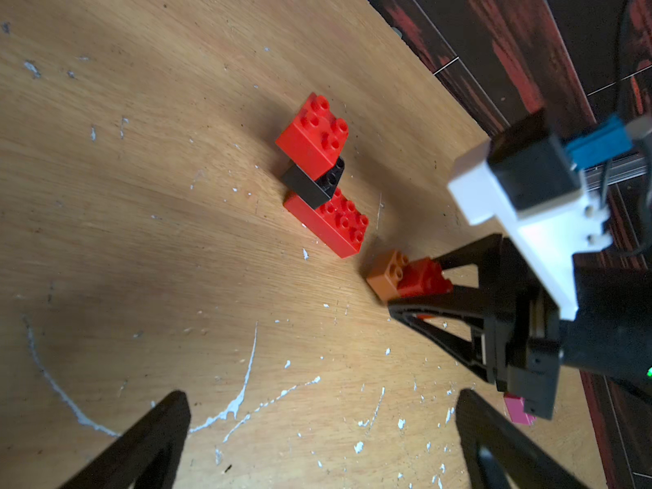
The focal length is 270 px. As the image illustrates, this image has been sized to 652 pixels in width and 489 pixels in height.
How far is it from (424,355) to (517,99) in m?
0.47

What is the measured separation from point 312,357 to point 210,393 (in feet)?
0.23

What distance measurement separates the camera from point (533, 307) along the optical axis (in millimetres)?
154

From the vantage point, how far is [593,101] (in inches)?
19.36

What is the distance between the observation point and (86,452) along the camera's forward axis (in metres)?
0.10

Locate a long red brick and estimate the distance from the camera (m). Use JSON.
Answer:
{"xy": [333, 223], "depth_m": 0.198}

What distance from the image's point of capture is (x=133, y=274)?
0.425 ft

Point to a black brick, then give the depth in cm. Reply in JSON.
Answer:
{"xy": [313, 183], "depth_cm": 17.1}

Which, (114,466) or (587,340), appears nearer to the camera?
(114,466)

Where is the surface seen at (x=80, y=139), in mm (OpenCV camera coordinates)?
(-119, -48, 129)

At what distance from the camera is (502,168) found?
12.2 centimetres

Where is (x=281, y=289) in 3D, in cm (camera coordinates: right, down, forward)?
(-3.0, 2.8, 18.2)

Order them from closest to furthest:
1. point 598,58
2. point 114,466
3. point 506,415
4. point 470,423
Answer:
point 114,466 < point 470,423 < point 506,415 < point 598,58

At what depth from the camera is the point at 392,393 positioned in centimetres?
22.5

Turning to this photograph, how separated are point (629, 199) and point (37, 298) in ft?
3.39

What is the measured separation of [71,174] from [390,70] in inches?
14.60

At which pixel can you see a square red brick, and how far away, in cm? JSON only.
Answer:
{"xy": [313, 136], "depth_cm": 15.2}

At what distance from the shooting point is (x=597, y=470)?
0.55 m

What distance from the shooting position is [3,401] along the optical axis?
0.310 feet

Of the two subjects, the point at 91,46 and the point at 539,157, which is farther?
the point at 91,46
